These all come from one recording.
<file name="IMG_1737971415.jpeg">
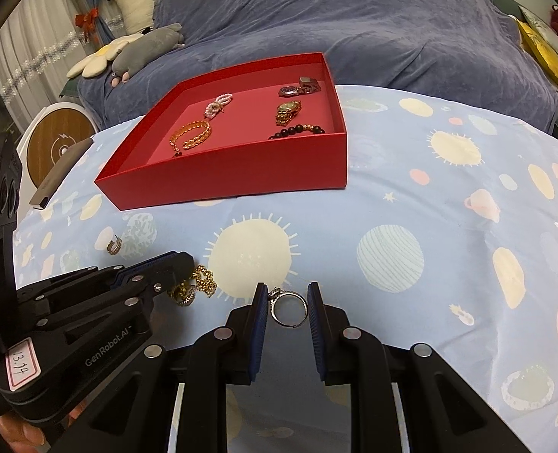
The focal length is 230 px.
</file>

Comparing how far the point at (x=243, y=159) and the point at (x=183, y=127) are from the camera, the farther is the point at (x=183, y=127).
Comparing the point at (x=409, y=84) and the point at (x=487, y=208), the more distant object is the point at (x=409, y=84).
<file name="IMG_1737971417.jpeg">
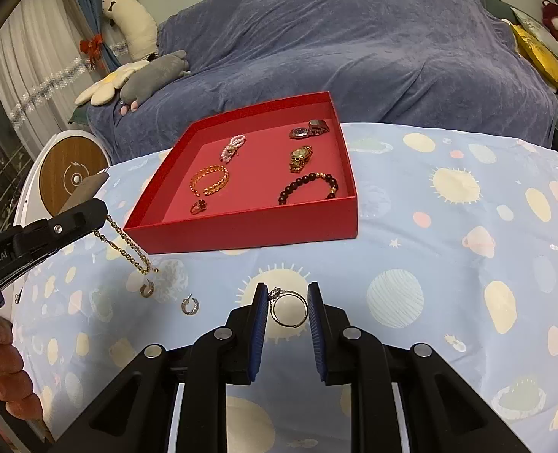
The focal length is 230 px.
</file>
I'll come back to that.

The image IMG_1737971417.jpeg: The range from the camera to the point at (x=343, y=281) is 0.179 m.
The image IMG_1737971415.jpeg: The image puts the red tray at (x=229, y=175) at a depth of 0.172 m.
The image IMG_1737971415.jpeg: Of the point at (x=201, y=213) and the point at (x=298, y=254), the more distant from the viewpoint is the point at (x=201, y=213).
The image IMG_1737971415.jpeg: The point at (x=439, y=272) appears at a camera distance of 0.124 m.
